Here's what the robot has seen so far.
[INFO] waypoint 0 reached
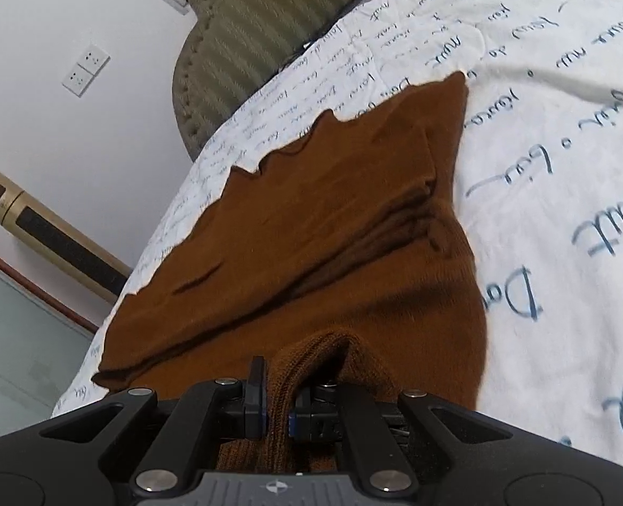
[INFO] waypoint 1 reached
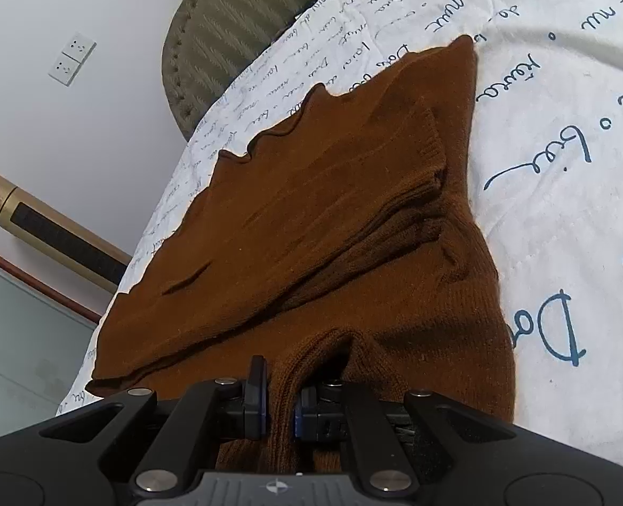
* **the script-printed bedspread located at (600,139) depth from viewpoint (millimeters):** 117
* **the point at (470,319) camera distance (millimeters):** 115
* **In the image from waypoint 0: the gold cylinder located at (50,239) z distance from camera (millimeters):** 990
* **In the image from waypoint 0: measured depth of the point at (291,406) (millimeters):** 99
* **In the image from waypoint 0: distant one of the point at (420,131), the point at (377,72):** point at (377,72)
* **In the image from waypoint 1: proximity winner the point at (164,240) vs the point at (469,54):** point at (469,54)
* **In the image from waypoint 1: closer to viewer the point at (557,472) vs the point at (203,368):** point at (557,472)
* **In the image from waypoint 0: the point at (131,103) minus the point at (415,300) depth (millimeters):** 1006
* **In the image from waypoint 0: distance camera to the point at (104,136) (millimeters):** 1169
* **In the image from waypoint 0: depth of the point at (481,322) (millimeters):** 139
